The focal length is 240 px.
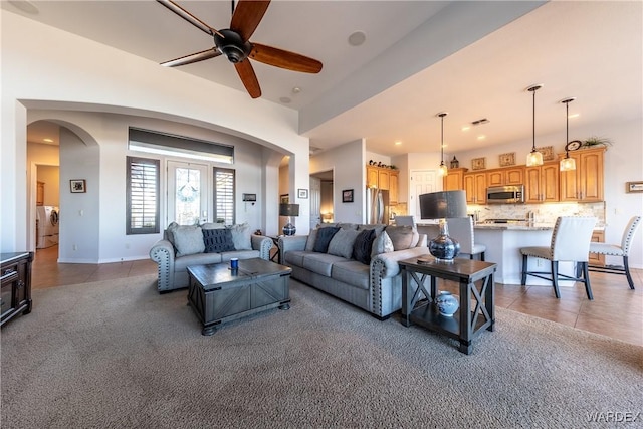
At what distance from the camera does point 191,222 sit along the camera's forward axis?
5.87m

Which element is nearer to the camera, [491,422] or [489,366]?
[491,422]

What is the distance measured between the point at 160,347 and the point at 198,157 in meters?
5.21

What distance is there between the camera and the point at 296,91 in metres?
4.45

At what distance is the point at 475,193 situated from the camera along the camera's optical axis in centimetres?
635

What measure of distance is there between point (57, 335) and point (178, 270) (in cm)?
122

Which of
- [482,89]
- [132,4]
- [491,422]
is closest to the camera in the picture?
[491,422]

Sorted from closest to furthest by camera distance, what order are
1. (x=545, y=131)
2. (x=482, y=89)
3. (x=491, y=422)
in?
(x=491, y=422), (x=482, y=89), (x=545, y=131)

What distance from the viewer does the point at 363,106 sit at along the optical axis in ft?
12.8

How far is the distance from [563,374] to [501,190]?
5295mm

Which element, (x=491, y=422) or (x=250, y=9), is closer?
(x=491, y=422)

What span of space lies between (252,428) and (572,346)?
8.02 feet

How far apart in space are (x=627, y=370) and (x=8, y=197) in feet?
19.1

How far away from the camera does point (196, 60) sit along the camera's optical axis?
241 centimetres

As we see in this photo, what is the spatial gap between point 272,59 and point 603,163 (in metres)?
6.50

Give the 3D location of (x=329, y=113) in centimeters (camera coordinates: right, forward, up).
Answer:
(14, 443, 189)

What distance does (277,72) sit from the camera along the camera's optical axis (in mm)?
3832

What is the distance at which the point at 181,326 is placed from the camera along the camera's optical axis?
7.36 ft

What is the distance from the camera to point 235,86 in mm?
4309

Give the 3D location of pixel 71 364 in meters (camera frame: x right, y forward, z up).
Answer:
(-1.76, 1.68, -1.06)

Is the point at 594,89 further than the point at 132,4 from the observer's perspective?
Yes

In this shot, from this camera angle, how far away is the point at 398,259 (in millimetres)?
2363

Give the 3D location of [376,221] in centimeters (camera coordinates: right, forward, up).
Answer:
(140, 609, -18)
